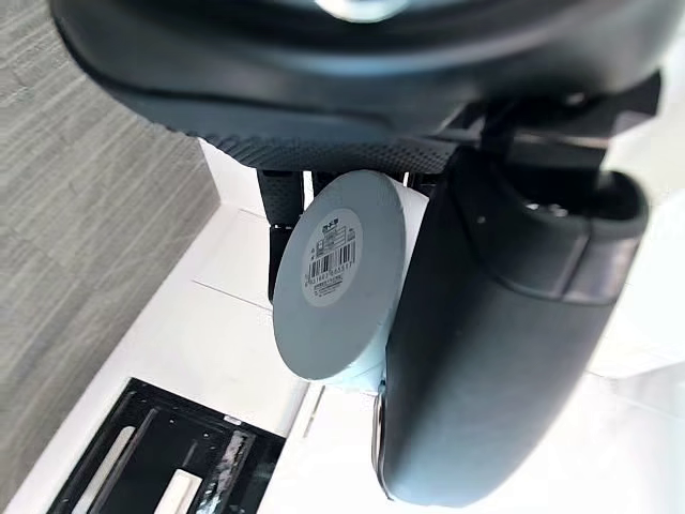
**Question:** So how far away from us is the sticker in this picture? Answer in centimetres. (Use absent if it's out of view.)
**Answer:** Approximately 9.3 cm.

